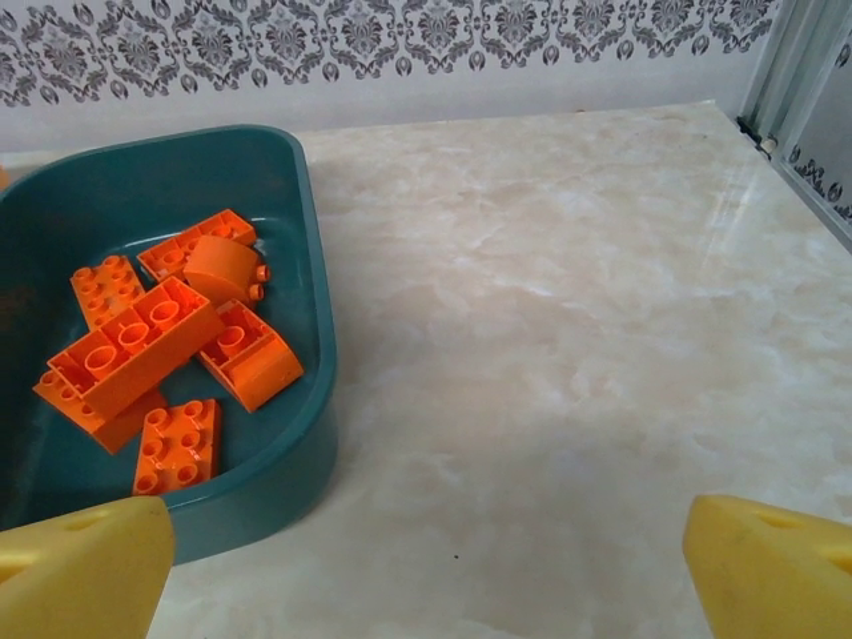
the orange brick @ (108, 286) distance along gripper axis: 7.8 inches.
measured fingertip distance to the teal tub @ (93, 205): 12.5 inches.
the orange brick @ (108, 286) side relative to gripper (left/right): Left.
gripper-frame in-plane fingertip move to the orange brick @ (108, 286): Left by 6.9 inches, then down by 1.3 inches.
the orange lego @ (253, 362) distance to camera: 9.5 inches.
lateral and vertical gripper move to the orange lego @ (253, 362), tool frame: Left by 3.1 inches, then down by 1.9 inches.
